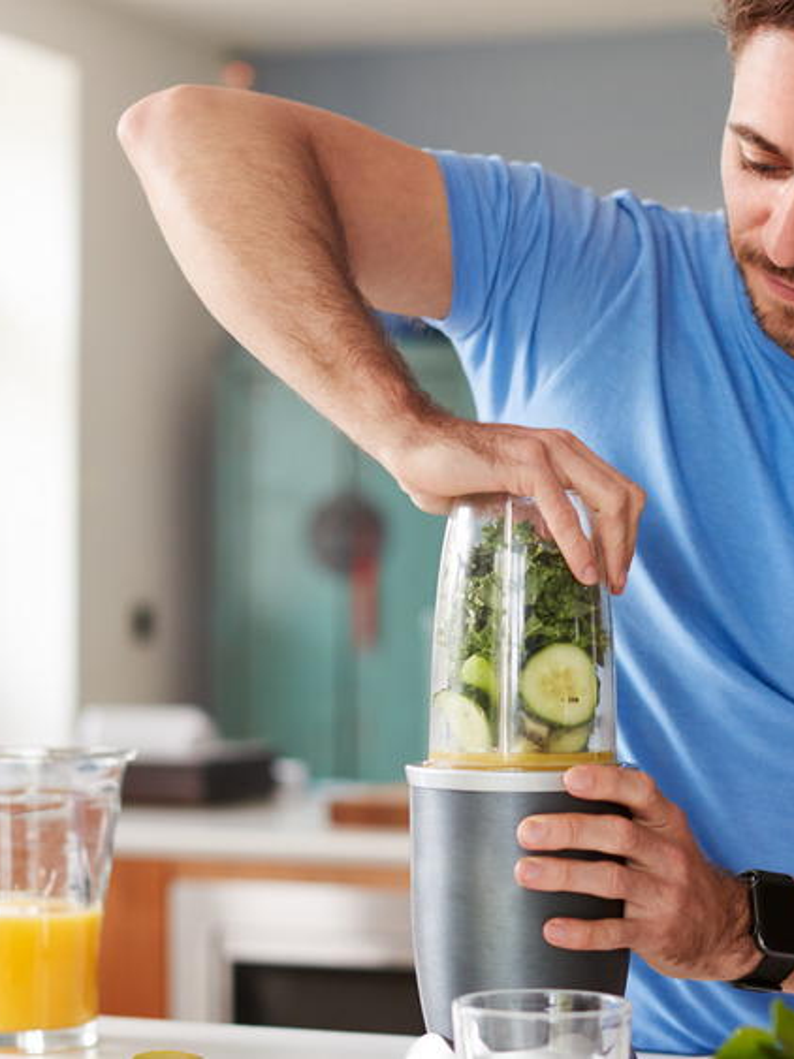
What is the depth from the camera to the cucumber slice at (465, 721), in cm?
102.9
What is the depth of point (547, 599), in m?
1.05
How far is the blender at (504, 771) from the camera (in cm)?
102.9
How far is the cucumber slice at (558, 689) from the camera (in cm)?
103.5
